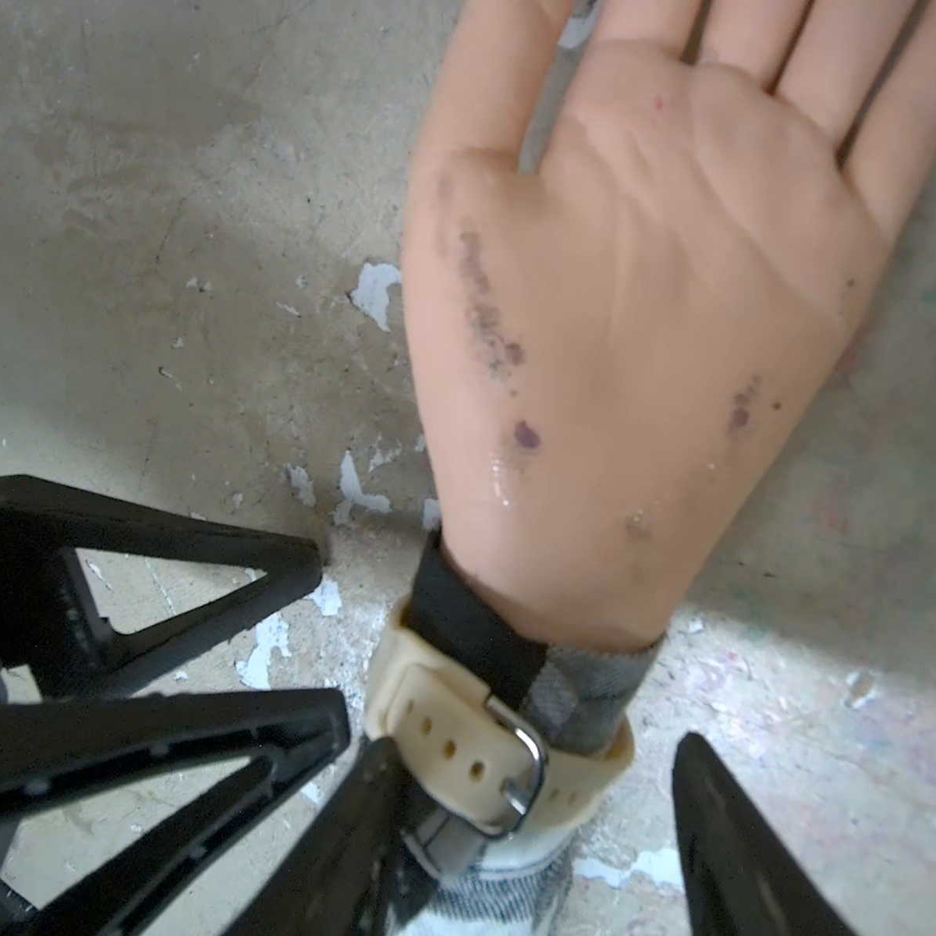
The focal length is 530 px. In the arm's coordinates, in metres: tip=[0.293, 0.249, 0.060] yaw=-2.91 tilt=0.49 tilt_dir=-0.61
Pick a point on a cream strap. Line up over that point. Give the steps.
Cream strap: at (473, 752)
Spot straight below the gripper: (542, 756)
Offset right in the image ≈ -0.012 m
Offset up in the image ≈ 0.001 m
Image right, in the arm's axes = (cos(yaw), sin(yaw)) = (cos(-2.91), sin(-2.91)) = (-0.973, -0.230)
Image up, in the arm's axes = (-sin(yaw), cos(yaw)) = (0.230, -0.973)
Move = offset right × image right + offset up × image up = -0.012 × (-0.973, -0.230) + 0.001 × (0.230, -0.973) = (0.012, 0.002) m
New position = tip + move = (0.293, 0.249) + (0.012, 0.002) = (0.305, 0.251) m
Distance to move = √(0.012² + 0.002²) = 0.012 m
Already lined up (within 0.02 m)? 0.012 < 0.02, so yes
